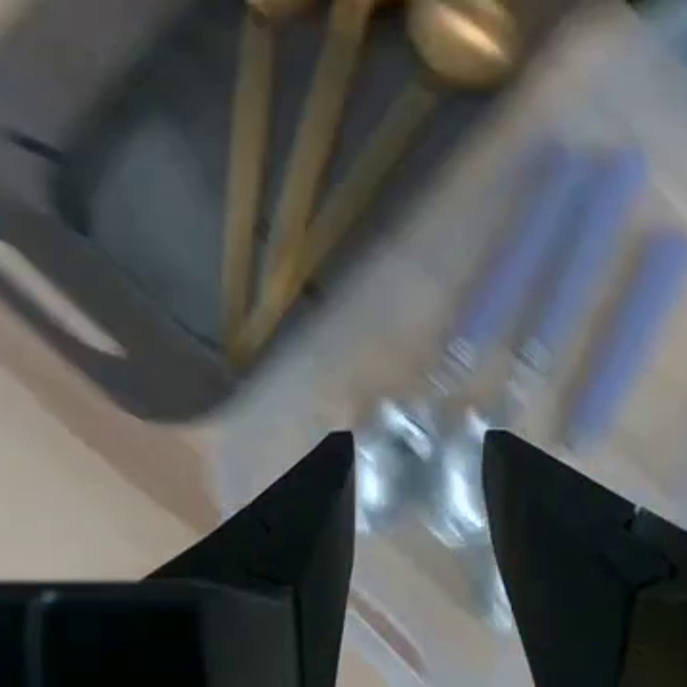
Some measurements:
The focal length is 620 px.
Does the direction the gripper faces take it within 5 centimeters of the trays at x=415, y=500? nope
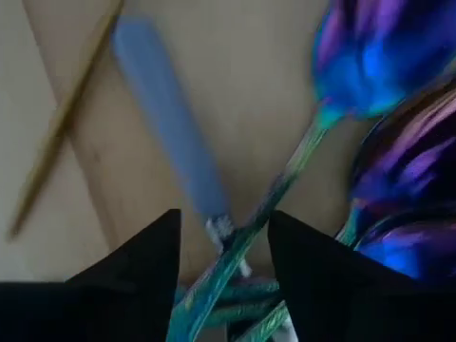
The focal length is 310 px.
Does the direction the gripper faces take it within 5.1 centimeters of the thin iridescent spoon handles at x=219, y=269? yep
